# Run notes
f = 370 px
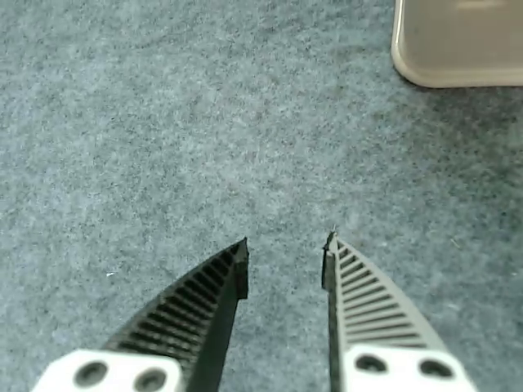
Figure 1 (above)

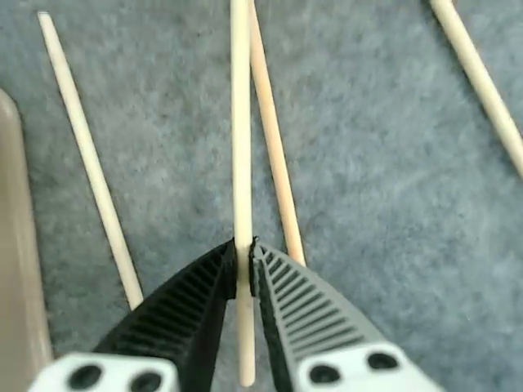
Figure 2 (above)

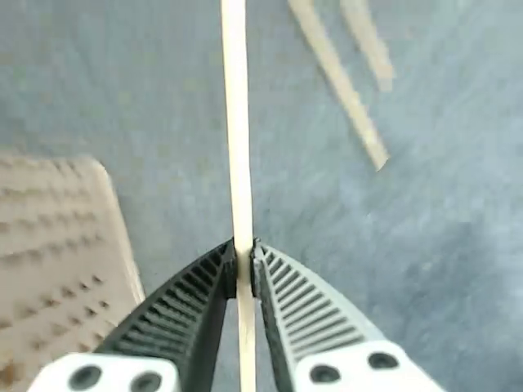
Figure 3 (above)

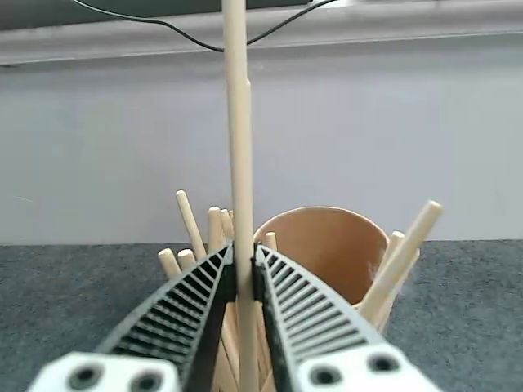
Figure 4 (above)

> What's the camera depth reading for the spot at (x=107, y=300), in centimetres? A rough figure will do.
approx. 42 cm
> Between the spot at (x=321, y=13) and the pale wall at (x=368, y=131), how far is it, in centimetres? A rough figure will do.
approx. 14 cm
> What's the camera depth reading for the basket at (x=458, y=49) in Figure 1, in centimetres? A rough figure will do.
approx. 13 cm
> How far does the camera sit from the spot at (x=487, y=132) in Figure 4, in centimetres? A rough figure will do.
approx. 42 cm
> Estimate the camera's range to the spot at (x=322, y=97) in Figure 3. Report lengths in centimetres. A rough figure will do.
approx. 23 cm
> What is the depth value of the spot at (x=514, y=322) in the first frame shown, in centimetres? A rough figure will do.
approx. 12 cm
